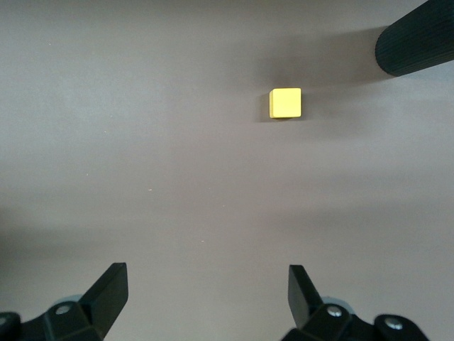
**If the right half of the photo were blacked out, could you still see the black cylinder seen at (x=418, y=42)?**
no

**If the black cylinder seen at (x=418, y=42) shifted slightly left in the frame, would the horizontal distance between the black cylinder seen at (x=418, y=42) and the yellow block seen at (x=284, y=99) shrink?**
yes

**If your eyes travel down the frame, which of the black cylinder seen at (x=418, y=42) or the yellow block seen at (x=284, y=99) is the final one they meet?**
the yellow block

